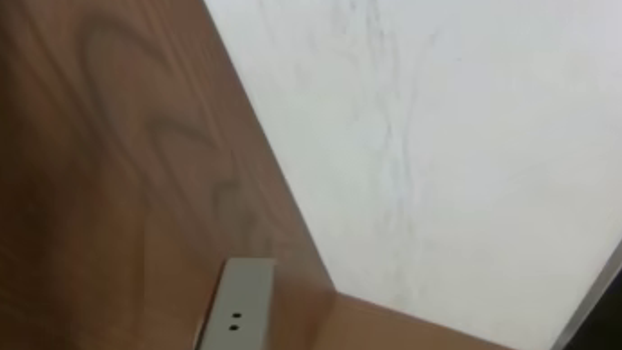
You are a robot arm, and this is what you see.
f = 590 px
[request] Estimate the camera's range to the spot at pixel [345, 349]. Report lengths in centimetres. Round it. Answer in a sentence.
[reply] The spot at pixel [345, 349] appears at a camera distance of 102 centimetres.
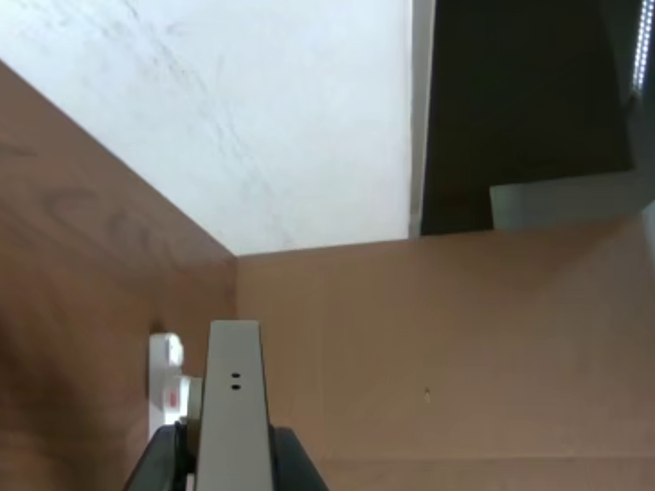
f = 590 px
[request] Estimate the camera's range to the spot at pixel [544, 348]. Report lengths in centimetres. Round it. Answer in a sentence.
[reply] The spot at pixel [544, 348] appears at a camera distance of 109 centimetres.
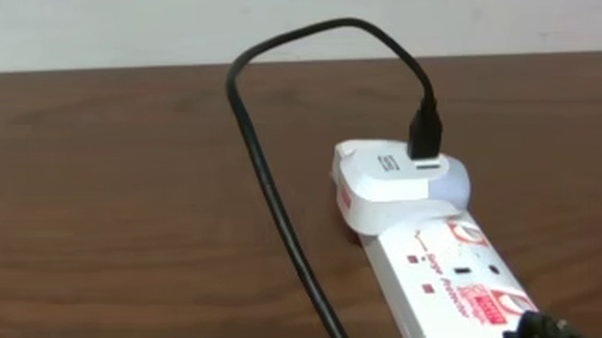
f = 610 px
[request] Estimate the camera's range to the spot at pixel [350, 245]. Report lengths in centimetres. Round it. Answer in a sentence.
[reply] The spot at pixel [350, 245] appears at a camera distance of 39 centimetres.
